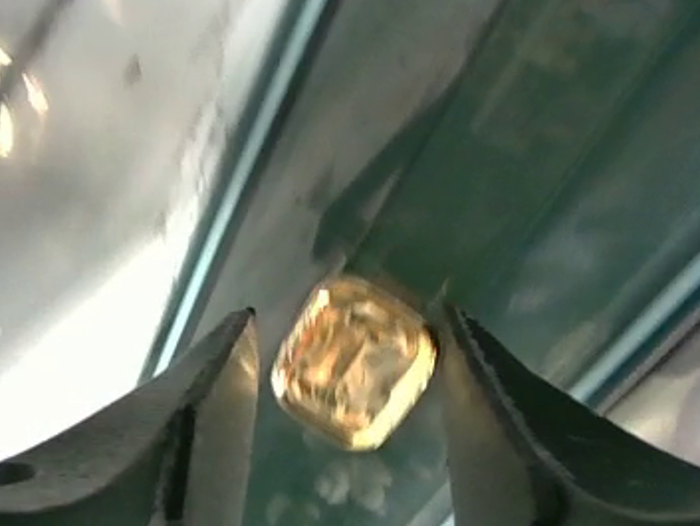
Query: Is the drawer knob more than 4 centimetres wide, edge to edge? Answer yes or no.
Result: No
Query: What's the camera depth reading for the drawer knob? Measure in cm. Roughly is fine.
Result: 15 centimetres or so.
